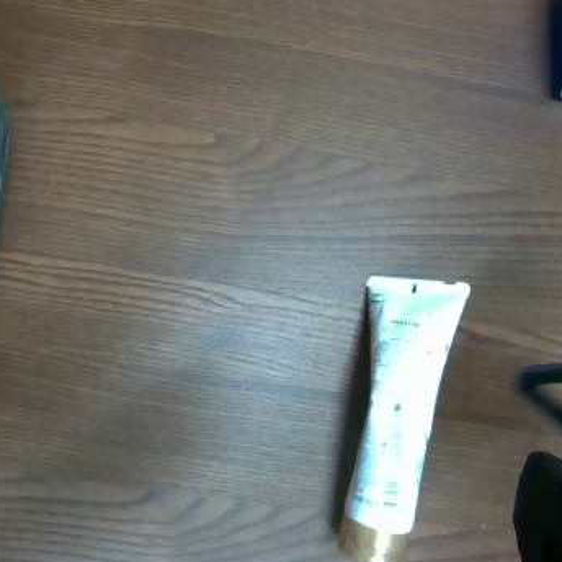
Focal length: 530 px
Input: Lateral offset, tool tip to the tube?
Output: 0.139 meters right
Input: From the tips of the fingers, how far forward along the approach axis is the tube?
Output: ~0.285 meters
